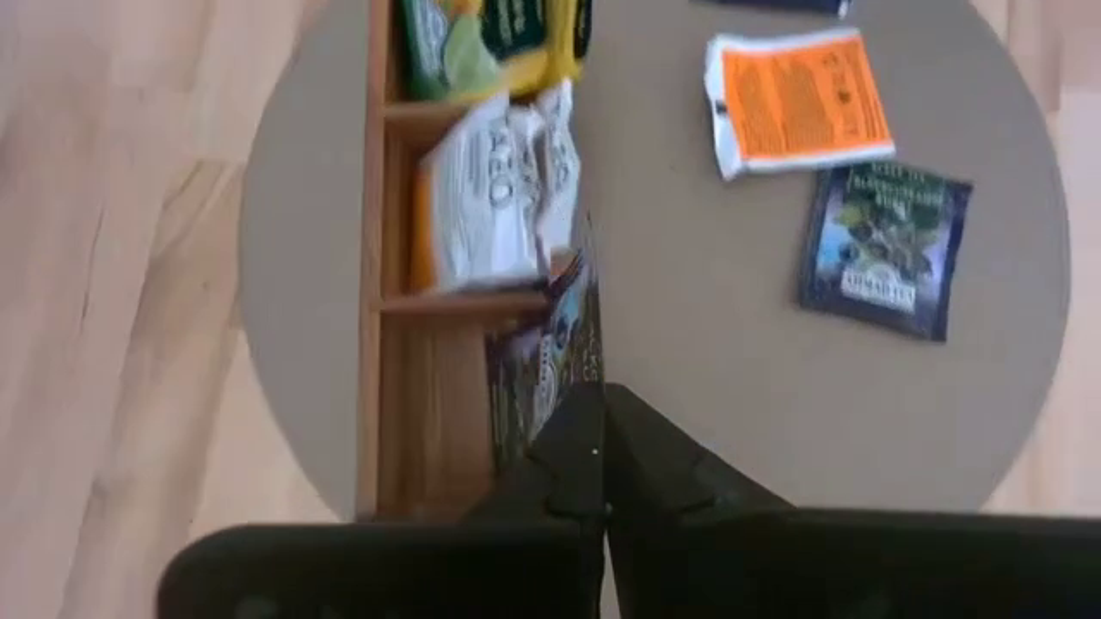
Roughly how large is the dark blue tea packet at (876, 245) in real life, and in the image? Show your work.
Actual size ≈ 6.4 cm
Edge pixels: (809, 233), (955, 259)
Size in pixels = √((955 − 809)² + (259 − 233)²) = 148 px
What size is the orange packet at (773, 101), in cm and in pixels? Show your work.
Actual size ≈ 7.7 cm
Edge pixels: (711, 108), (875, 90)
Size in pixels = √((875 − 711)² + (108 − 90)²) = 165 px
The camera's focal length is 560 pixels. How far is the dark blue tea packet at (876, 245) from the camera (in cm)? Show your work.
Depth = focal length × actual size ÷ size in pixels = 560 × 6.4 ÷ 148 = 24.2 cm
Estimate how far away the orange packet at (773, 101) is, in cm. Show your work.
Depth = focal length × actual size ÷ size in pixels = 560 × 7.7 ÷ 165 = 26.1 cm
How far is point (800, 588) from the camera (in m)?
0.04
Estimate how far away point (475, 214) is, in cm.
20.0
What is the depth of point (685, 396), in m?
0.24
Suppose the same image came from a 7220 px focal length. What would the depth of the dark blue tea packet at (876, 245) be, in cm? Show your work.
Depth = focal length × actual size ÷ size in pixels = 7220 × 6.4 ÷ 148 = 312.2 cm
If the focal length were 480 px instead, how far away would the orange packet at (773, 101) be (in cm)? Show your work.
Depth = focal length × actual size ÷ size in pixels = 480 × 7.7 ÷ 165 = 22.4 cm
